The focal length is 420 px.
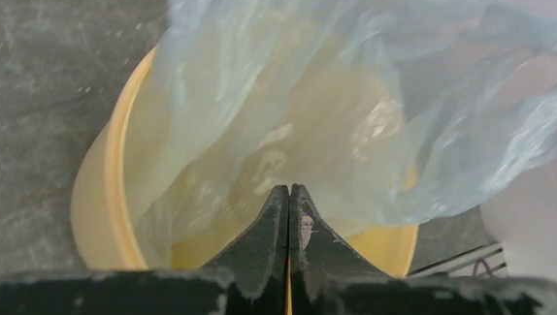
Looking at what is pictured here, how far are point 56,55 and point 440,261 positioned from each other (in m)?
0.652

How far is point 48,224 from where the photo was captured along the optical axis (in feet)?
1.328

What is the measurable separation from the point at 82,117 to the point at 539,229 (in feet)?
2.591

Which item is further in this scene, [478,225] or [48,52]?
[478,225]

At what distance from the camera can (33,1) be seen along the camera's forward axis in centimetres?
43.2

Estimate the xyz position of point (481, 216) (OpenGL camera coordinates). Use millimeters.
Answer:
(409, -119, -829)

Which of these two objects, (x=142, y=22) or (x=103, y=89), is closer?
(x=103, y=89)

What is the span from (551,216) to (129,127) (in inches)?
31.19

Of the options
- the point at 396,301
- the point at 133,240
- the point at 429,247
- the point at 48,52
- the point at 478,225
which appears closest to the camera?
the point at 396,301

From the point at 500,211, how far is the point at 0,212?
0.825m

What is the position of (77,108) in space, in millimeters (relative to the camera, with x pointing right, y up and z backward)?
(-208, 51, -438)

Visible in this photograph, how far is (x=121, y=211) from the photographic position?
21.9cm

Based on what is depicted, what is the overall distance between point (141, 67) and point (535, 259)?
82.7 cm

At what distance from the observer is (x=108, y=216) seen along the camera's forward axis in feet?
0.726

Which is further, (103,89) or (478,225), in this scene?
(478,225)

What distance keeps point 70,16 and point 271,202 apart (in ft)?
1.400

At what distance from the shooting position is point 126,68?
0.474 meters

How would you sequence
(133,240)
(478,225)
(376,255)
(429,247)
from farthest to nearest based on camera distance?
(478,225) → (429,247) → (376,255) → (133,240)

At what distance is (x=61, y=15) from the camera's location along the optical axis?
44.5cm

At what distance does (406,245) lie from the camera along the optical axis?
0.322 metres

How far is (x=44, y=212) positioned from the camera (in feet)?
1.327

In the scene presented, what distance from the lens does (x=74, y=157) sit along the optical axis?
428 millimetres

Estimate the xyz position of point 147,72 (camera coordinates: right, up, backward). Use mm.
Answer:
(-72, 47, -230)
